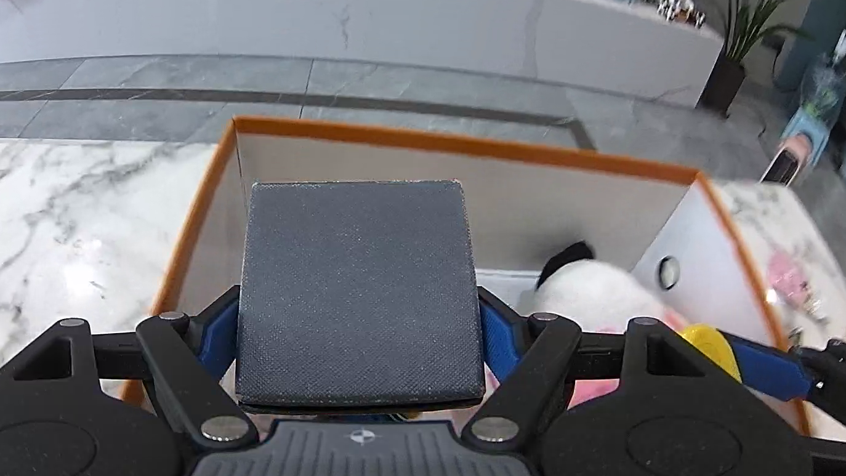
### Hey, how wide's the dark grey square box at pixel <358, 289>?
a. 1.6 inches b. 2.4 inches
b

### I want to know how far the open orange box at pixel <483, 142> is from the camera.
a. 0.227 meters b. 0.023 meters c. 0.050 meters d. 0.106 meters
a

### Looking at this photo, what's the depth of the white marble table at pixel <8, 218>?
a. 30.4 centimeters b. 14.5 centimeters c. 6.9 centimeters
a

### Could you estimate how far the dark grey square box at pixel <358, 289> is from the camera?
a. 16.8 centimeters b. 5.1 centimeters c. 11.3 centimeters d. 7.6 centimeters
c

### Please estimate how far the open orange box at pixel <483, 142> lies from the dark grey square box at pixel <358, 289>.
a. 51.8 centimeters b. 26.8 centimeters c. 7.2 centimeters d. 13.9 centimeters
d

